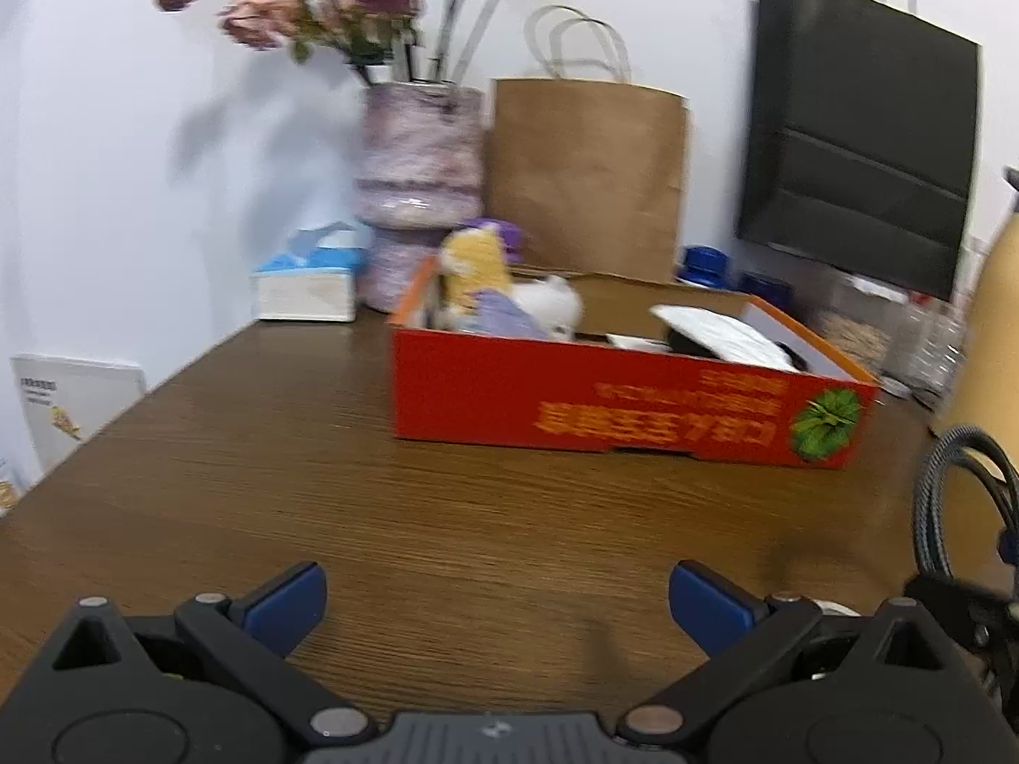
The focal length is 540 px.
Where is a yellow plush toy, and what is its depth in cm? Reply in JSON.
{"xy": [472, 259], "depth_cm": 42.8}
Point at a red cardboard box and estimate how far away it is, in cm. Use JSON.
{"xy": [460, 385], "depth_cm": 29.9}
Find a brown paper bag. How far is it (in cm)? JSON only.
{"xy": [584, 161], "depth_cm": 48.0}
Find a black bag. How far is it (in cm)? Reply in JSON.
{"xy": [864, 96], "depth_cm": 36.6}
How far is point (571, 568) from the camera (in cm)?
23.5
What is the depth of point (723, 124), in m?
0.498
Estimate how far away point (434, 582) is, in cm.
22.0
